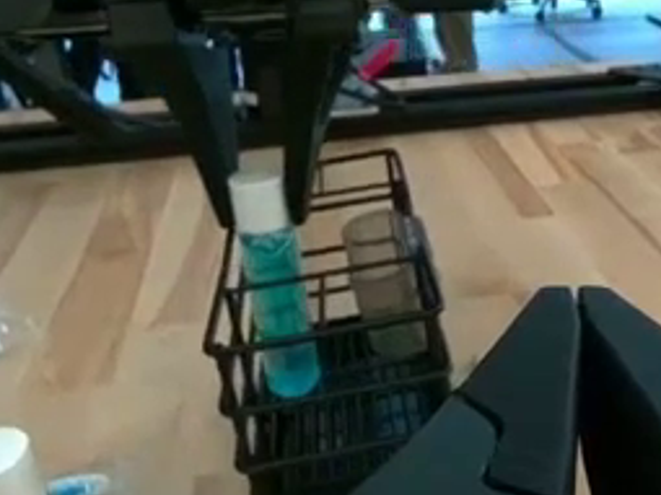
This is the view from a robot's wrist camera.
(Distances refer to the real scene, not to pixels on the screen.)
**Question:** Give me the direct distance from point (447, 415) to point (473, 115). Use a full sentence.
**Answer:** Measured point to point, point (447, 415) and point (473, 115) are 0.686 metres apart.

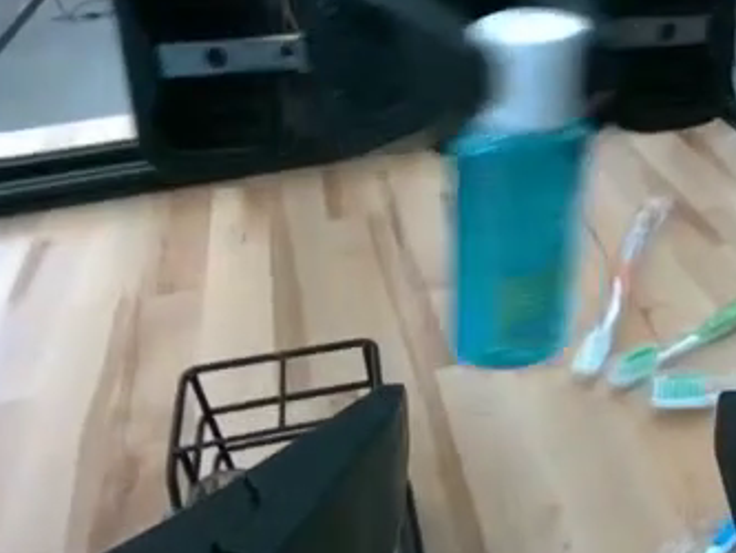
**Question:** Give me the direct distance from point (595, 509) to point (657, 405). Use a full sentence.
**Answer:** Measured point to point, point (595, 509) and point (657, 405) are 0.077 metres apart.

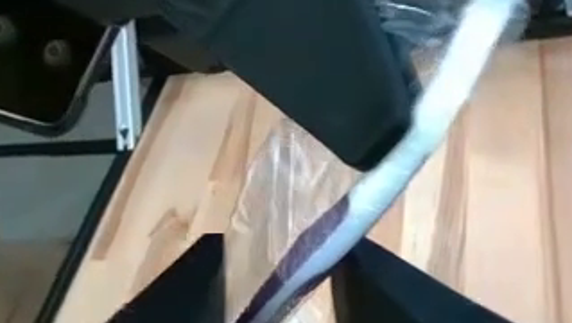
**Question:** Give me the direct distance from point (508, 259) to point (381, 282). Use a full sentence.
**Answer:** Measured point to point, point (508, 259) and point (381, 282) are 0.344 metres apart.

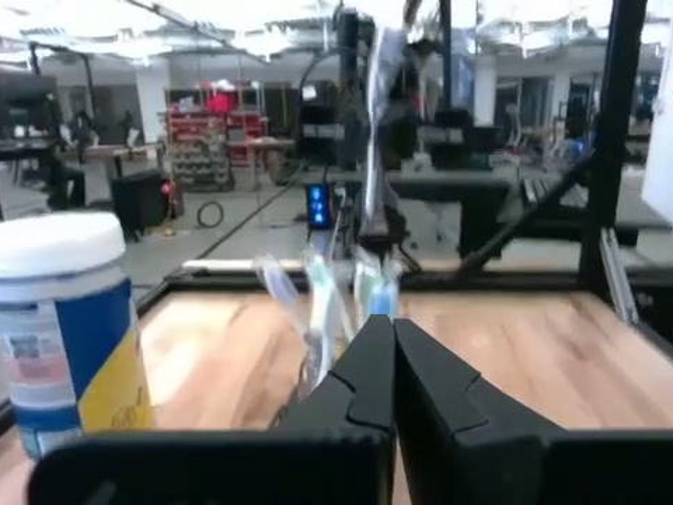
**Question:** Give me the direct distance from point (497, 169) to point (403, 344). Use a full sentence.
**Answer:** Measured point to point, point (497, 169) and point (403, 344) are 1.096 metres apart.

